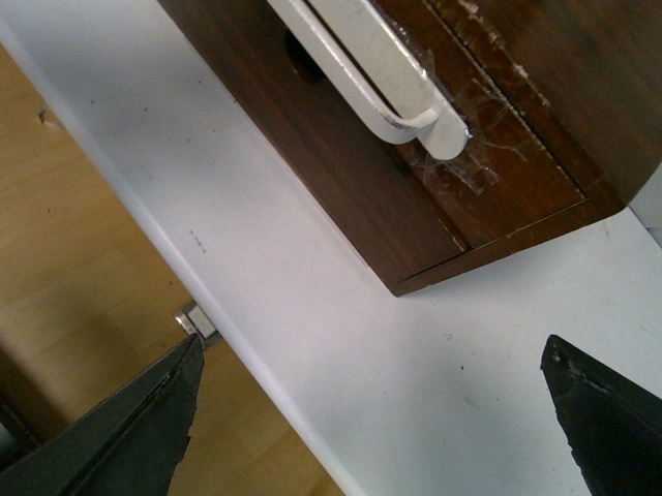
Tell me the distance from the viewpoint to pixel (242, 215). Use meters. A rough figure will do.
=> Approximately 0.34 meters
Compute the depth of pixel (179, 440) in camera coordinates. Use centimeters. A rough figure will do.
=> Approximately 9 centimeters
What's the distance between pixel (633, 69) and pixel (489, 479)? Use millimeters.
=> Approximately 318 millimeters
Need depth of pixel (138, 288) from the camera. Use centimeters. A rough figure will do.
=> Approximately 98 centimeters
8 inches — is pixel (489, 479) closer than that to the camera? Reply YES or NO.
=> NO
